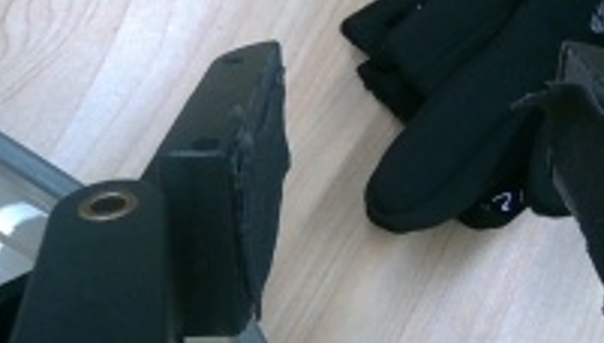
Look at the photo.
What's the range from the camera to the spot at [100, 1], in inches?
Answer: 9.6 in
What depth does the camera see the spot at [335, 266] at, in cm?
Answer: 21.8 cm
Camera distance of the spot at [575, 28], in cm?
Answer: 21.8 cm
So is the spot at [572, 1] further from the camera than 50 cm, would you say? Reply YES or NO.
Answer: NO
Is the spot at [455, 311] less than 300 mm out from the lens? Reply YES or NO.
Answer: YES
